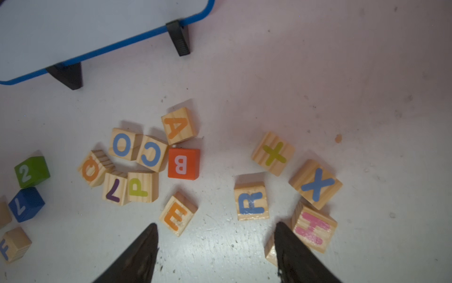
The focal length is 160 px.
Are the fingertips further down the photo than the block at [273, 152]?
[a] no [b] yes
b
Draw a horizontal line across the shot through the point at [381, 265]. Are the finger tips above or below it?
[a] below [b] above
b
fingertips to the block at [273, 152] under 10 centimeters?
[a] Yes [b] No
a
